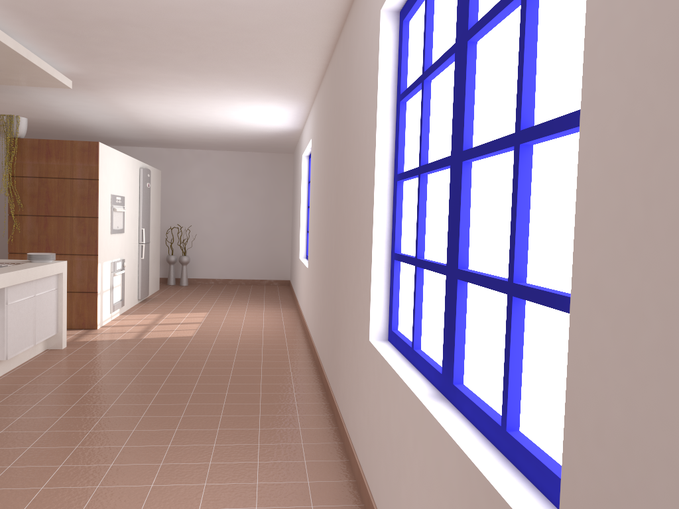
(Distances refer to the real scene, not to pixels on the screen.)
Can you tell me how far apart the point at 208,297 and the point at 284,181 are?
304 cm

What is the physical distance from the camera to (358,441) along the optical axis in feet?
9.27

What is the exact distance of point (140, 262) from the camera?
27.1ft

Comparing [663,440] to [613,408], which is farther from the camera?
[613,408]

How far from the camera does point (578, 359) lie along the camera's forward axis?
87 centimetres

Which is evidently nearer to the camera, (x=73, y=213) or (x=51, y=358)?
(x=51, y=358)

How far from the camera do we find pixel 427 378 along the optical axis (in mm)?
1970

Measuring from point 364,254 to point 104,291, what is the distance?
4.68 metres

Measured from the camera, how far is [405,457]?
1.89 metres

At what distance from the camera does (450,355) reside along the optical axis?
174cm

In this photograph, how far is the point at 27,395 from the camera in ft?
12.9

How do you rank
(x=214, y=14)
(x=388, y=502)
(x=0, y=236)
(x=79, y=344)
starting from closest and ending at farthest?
(x=388, y=502)
(x=214, y=14)
(x=79, y=344)
(x=0, y=236)

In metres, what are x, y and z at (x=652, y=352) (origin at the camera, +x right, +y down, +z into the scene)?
(0.37, 0.12, 0.70)

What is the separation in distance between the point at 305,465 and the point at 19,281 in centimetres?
276

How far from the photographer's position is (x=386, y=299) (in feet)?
8.53

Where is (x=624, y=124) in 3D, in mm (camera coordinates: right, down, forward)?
(373, -171, 770)

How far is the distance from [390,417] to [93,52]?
3.92 m

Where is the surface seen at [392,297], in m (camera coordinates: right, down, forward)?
(0.23, 0.19, 2.56)

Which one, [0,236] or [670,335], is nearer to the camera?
[670,335]

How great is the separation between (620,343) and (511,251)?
0.57 metres

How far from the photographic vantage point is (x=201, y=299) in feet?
29.1

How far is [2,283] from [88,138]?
252 inches

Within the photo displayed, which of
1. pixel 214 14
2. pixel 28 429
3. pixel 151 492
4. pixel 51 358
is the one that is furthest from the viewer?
pixel 51 358
